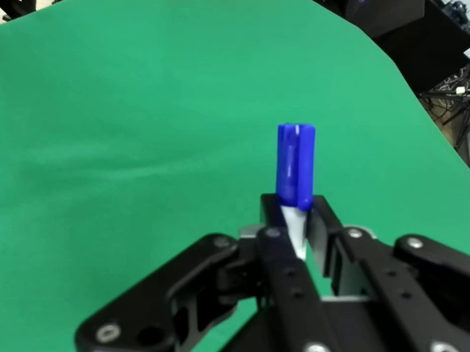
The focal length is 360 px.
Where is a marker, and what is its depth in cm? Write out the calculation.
Position in the image: (297, 135)
Endpoints: (275, 191), (312, 192)
Span in the image = √((312 - 275)² + (192 - 191)²) = 37 px
Real span ≈ 1.6 cm
Depth = focal length × real span / span in the image = 360 × 1.6 / 37 = 15.6 cm
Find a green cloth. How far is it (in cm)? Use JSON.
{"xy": [101, 111], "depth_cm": 36.4}
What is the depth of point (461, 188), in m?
0.655
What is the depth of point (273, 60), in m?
0.544
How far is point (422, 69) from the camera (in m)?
2.214
